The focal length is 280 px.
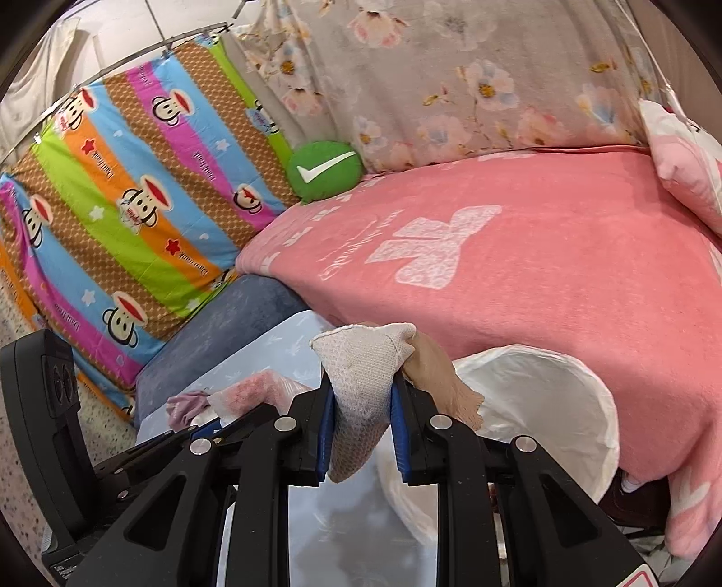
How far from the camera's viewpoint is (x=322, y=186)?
1191mm

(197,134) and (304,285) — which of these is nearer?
(304,285)

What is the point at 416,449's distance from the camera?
70mm

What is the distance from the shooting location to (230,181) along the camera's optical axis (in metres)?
1.021

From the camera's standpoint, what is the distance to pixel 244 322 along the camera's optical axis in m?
0.827

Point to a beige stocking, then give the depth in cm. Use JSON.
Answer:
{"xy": [361, 366], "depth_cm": 11.2}

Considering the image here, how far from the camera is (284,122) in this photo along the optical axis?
1101 millimetres

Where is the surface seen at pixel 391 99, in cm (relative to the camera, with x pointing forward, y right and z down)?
(80.4, 10.0, -73.3)

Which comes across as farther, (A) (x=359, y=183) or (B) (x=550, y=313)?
(A) (x=359, y=183)

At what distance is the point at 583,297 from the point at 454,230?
0.302 meters

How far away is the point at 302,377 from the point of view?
46.5 centimetres

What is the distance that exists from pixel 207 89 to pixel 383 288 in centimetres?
121.6

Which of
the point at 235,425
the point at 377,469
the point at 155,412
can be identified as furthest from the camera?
the point at 155,412

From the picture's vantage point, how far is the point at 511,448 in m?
0.064

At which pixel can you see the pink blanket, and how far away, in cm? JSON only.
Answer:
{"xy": [542, 271], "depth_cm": 33.7}

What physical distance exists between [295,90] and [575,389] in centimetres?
136.9

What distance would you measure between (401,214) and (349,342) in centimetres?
64.4

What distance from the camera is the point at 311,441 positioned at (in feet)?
0.241

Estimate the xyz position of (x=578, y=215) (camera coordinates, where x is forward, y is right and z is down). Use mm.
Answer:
(370, 385, -158)
